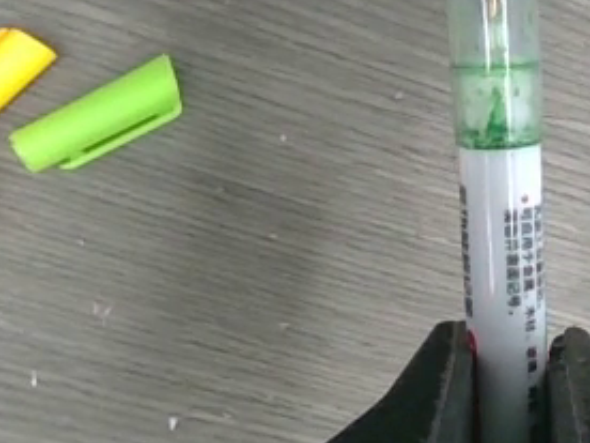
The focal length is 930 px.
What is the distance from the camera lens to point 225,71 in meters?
0.253

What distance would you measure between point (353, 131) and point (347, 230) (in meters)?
0.026

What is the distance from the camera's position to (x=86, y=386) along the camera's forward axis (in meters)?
0.250

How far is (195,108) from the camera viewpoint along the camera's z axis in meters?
0.252

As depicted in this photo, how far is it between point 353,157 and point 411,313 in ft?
0.147

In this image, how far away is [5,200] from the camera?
25.1 cm

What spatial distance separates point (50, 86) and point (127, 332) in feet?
0.210

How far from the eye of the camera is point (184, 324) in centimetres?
25.1

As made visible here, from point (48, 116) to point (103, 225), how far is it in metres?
0.029

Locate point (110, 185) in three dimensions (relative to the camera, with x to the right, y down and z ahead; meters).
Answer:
(-0.044, -0.009, 0.251)

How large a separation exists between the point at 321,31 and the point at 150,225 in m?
0.067

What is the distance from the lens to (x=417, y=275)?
252mm

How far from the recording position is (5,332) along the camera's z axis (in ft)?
0.820

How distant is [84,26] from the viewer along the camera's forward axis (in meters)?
0.252

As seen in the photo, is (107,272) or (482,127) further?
(107,272)

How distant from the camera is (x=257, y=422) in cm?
25.1

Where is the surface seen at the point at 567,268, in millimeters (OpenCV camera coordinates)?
(77, 13, 253)

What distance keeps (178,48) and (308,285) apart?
0.228 ft

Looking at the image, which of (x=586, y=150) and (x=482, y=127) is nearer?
(x=482, y=127)

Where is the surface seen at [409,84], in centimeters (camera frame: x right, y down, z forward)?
(3.2, -3.7, 25.3)
